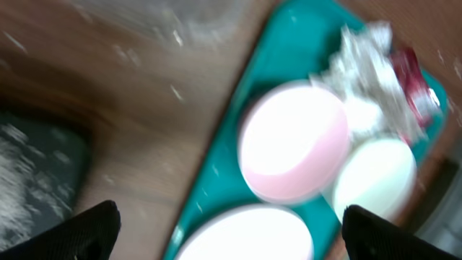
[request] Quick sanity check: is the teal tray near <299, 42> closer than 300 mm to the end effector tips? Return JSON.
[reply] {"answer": true}
